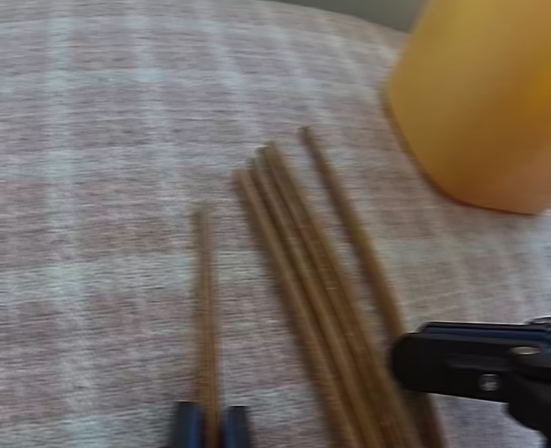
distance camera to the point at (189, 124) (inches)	6.6
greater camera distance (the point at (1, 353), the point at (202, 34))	point at (202, 34)
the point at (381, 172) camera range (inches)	7.6
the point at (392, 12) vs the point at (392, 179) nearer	point at (392, 179)
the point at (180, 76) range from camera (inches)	7.1
